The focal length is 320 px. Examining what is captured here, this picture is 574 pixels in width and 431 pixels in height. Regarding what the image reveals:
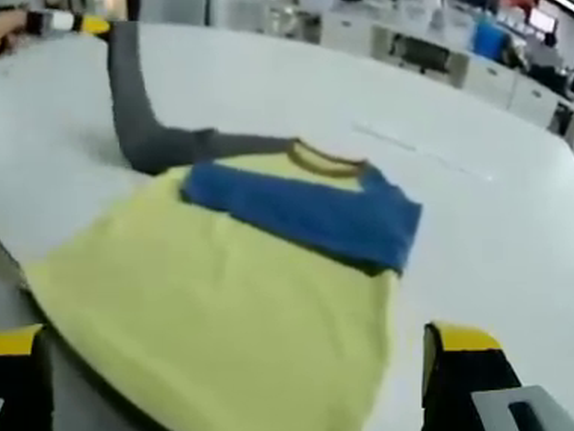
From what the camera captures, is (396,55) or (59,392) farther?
(396,55)

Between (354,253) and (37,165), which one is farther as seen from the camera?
(37,165)

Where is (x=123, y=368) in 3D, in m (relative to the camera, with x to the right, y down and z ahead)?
(-0.133, 0.135, 0.226)

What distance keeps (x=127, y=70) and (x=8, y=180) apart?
27.1 centimetres

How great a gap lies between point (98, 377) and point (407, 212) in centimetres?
40.7

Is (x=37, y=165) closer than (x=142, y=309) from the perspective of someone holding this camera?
No

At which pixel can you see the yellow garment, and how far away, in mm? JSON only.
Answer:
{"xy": [240, 318], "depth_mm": 286}

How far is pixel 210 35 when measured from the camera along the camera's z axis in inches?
44.01

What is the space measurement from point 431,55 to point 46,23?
3.422 m

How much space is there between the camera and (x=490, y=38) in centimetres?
177.1

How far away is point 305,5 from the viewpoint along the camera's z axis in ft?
7.151

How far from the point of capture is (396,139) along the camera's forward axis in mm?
589

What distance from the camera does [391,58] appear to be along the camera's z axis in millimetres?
3038

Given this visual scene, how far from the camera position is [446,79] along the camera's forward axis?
2.679m

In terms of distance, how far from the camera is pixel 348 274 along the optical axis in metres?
0.340

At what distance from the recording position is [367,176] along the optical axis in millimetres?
474

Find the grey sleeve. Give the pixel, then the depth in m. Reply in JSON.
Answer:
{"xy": [126, 109], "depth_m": 0.409}

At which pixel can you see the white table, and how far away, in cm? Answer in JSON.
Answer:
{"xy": [482, 235], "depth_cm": 41.4}

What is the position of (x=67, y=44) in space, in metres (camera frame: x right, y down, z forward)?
(-0.969, -0.770, 1.043)

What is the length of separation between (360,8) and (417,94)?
244.8cm
